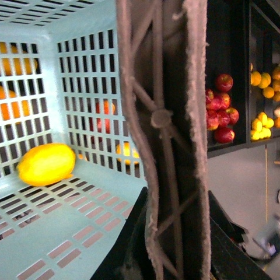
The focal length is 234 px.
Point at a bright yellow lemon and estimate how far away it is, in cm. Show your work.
Pixel: (47, 165)
Edges: (18, 170), (76, 159)
Size in the image = √((76 − 18)² + (170 − 159)²) = 59 px
True size ≈ 7.7 cm
Distance = focal length × true size / size in the image = 234 × 7.7 / 59 = 30.5 cm
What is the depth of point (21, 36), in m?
0.293
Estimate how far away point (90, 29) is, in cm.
27.6
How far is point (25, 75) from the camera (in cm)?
30.1
